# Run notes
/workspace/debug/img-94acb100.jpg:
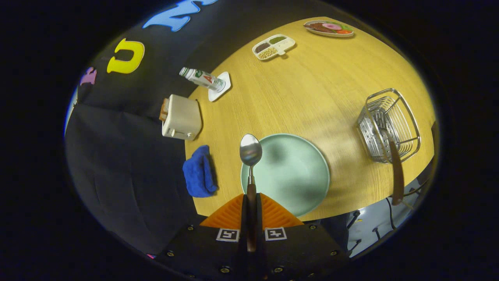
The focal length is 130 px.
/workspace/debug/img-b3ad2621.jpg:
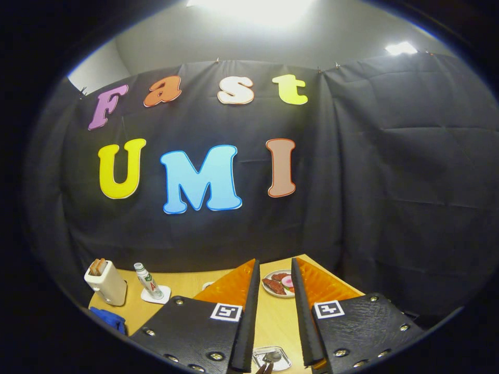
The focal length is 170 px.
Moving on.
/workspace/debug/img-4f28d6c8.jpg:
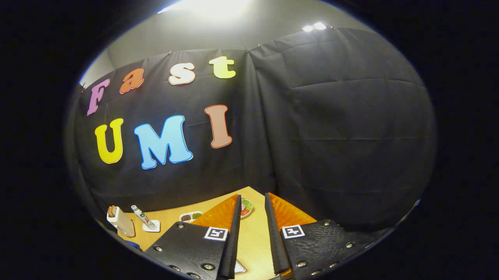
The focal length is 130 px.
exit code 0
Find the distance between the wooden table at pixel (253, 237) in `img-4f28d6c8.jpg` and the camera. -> About 40.5 cm
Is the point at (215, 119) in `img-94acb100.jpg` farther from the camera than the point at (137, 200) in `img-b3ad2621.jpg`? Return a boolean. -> False
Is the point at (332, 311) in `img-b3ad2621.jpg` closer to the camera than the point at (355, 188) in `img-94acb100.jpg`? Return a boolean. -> True
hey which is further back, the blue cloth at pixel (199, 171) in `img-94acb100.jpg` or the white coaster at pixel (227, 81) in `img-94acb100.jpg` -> The white coaster
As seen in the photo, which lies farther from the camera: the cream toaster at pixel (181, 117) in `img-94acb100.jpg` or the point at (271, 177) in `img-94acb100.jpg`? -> The cream toaster at pixel (181, 117) in `img-94acb100.jpg`
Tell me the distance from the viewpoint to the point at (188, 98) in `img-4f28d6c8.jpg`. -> About 71.0 cm
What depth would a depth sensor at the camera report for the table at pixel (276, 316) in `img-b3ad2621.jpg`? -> About 39.1 cm
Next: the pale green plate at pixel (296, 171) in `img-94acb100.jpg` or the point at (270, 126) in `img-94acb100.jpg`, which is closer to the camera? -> The pale green plate at pixel (296, 171) in `img-94acb100.jpg`
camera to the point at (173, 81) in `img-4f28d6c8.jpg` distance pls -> About 63.6 cm
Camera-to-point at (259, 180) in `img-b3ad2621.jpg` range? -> About 79.6 cm
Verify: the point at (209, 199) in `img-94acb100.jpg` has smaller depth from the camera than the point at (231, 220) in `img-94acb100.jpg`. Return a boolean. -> False
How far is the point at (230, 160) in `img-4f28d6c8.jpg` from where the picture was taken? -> About 88.7 cm
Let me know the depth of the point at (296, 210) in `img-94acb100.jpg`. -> About 21.4 cm
